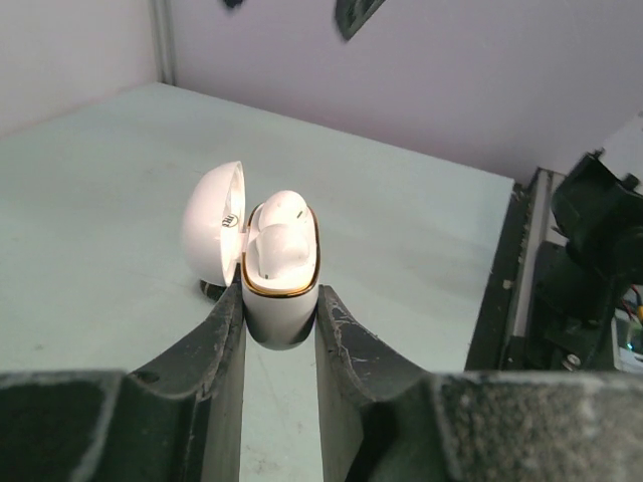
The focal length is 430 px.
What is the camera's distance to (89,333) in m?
0.362

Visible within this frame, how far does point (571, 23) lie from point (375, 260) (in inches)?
16.40

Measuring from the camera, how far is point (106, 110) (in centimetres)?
72.9

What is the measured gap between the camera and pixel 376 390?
6.7 centimetres

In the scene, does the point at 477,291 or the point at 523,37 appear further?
the point at 523,37

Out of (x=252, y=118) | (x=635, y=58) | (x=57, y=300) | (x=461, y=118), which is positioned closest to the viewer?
(x=57, y=300)

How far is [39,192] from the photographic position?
1.702 feet

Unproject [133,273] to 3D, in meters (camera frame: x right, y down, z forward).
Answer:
(-0.191, 0.033, 0.425)

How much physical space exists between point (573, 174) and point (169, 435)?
43.3 cm

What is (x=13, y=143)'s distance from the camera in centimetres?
60.8

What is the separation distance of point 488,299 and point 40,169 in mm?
587

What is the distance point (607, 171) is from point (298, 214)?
33.6 centimetres

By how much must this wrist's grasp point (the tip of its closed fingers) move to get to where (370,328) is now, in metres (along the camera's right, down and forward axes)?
(0.057, 0.063, 0.255)

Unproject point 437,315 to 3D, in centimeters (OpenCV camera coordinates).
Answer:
(11.2, 7.3, 42.8)

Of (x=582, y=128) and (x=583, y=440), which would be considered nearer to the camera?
(x=583, y=440)

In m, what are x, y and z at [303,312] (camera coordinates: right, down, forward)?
(-0.005, 0.020, 0.120)

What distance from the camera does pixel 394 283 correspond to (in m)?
0.458

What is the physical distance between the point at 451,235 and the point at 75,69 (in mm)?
661

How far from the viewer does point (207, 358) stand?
0.276 feet

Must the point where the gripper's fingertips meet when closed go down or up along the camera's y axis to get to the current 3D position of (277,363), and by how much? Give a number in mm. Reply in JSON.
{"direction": "down", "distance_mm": 85}

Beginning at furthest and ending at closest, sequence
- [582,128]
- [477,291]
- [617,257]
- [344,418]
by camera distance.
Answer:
[582,128], [477,291], [617,257], [344,418]

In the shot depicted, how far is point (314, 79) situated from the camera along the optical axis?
769 mm

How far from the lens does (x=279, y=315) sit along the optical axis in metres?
0.117

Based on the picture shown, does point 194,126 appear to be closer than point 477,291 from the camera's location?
No

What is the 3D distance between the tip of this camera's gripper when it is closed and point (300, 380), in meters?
0.224

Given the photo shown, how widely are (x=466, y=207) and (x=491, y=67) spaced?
0.222 meters

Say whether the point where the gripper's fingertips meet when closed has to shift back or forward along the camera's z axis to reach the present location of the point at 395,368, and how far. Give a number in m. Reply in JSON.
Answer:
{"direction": "back", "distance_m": 0.067}
